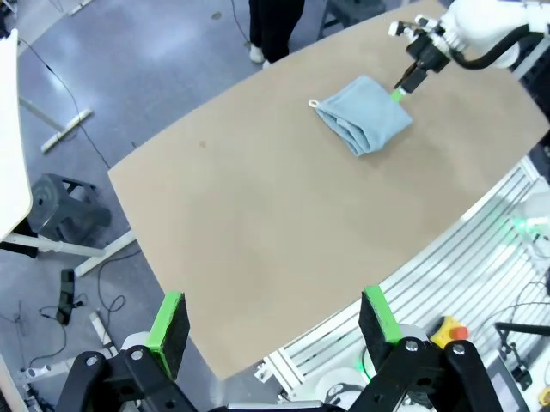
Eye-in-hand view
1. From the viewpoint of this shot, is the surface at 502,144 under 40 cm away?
nope
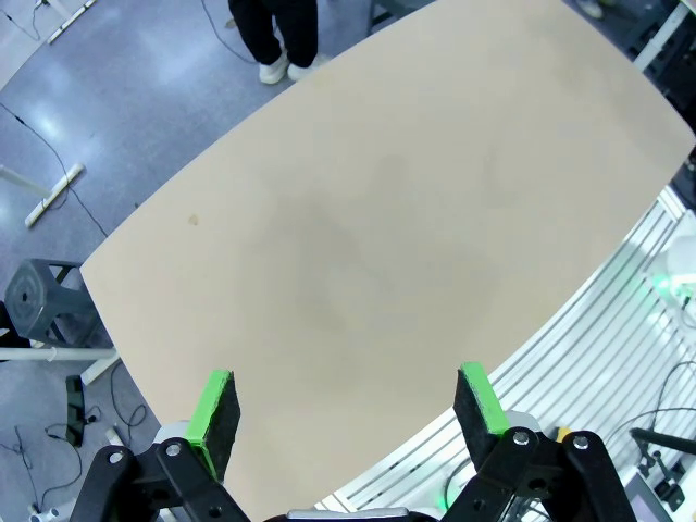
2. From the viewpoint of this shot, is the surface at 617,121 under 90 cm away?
yep
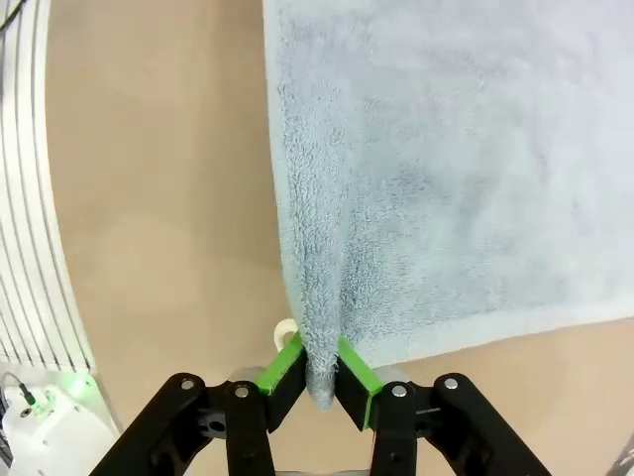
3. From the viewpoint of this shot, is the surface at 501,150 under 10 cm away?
nope
